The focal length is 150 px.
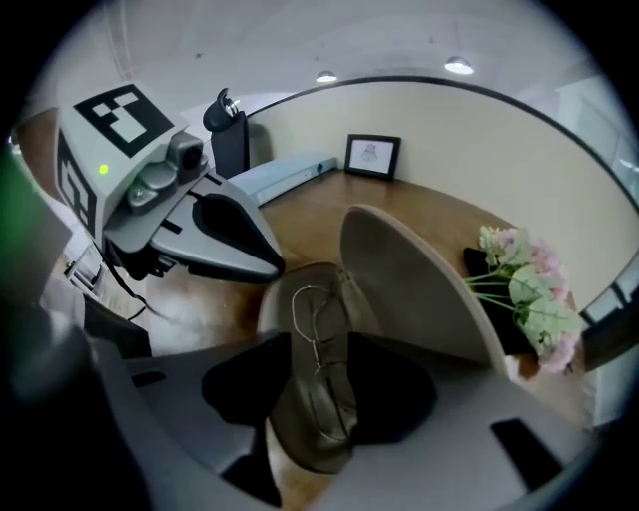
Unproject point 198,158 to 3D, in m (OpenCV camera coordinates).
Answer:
(-0.104, -0.084, 0.092)

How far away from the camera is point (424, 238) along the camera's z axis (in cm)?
20.5

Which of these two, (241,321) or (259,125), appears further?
(259,125)

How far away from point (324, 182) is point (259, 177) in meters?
0.185

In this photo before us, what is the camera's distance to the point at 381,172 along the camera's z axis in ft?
1.196

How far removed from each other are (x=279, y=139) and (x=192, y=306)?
700mm

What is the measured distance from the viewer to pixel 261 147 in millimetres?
643

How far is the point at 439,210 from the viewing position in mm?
256

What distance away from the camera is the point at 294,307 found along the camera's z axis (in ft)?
0.460

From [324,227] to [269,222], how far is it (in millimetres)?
111

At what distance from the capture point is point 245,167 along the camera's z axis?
0.563 m

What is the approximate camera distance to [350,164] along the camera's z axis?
41.1cm

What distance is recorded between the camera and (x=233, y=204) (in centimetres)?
12.0

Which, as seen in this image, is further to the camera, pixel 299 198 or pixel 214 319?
pixel 299 198

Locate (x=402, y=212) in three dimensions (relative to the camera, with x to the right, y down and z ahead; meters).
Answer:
(0.153, -0.086, 0.257)

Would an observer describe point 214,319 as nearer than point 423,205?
Yes

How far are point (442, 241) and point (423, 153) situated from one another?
257 mm
